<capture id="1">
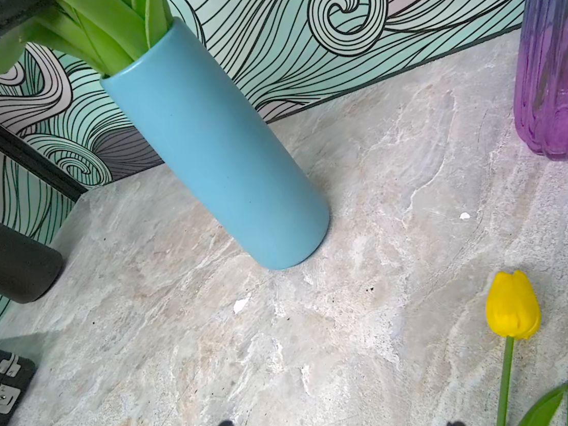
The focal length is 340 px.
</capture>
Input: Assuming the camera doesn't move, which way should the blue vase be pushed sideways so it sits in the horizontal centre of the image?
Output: right
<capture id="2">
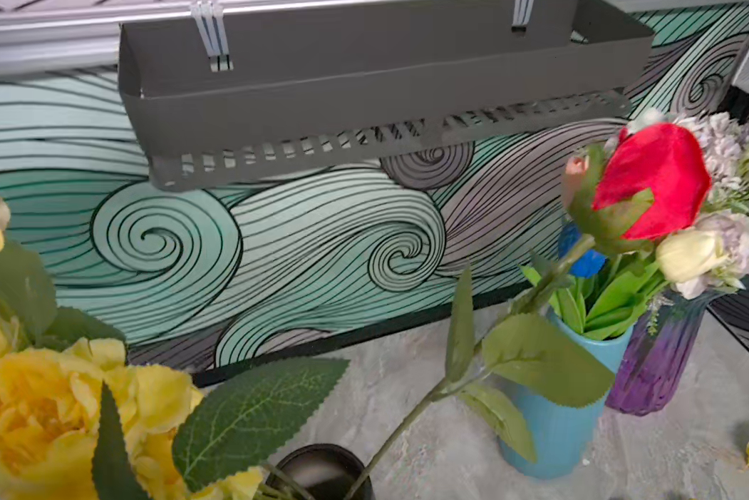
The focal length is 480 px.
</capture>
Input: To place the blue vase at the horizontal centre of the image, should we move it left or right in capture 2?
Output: left
